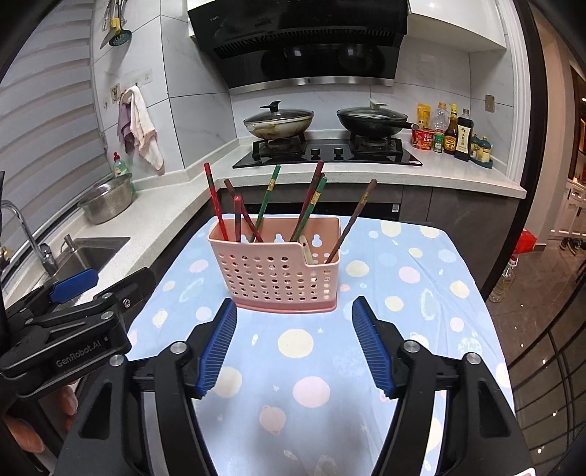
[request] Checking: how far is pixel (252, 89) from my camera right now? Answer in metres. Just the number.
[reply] 1.016
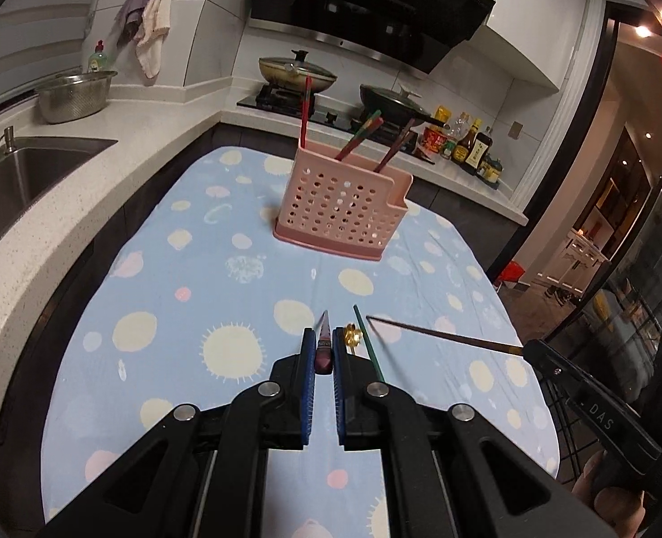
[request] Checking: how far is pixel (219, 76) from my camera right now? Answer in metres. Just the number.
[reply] 0.897
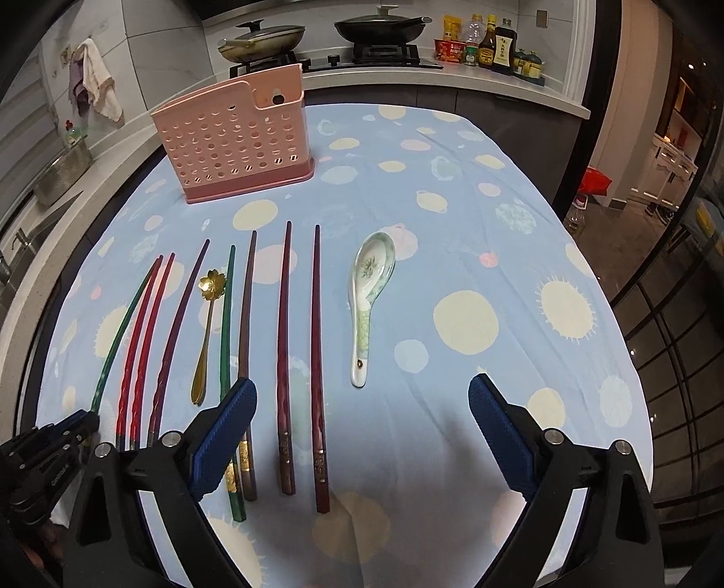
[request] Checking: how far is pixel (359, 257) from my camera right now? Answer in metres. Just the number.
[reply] 0.216
